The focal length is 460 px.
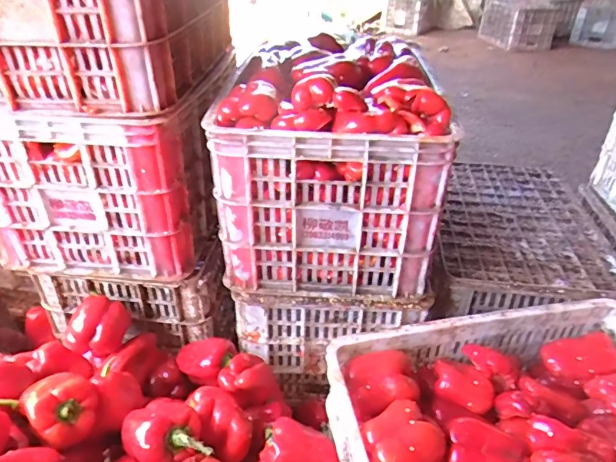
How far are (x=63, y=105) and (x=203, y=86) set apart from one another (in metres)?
0.227

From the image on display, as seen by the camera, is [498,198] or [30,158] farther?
[498,198]

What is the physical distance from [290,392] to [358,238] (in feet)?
1.223

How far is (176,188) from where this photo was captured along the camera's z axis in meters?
0.725

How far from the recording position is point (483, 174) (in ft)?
3.917

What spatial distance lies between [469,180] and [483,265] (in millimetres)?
370

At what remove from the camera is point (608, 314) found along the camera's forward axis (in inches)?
30.80

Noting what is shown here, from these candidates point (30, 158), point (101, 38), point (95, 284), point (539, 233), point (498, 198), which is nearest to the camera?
point (101, 38)

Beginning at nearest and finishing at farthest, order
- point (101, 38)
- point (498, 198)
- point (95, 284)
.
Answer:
point (101, 38)
point (95, 284)
point (498, 198)

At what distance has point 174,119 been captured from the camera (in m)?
0.680

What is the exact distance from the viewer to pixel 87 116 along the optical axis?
64.2cm

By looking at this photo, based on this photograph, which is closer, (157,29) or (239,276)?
(157,29)

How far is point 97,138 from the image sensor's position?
662mm

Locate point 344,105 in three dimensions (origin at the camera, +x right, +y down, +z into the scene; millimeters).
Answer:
(49, -167, 619)

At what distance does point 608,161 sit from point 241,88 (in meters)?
0.965

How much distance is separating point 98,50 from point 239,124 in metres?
0.198

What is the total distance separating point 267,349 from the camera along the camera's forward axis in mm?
842

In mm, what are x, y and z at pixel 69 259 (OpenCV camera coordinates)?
(-406, 49, 792)

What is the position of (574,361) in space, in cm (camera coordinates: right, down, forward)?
(42.7, 20.9, 74.5)

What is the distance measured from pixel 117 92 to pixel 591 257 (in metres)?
0.885

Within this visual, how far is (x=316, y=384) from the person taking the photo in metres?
0.907

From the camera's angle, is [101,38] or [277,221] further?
[277,221]

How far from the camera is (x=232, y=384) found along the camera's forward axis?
2.416ft
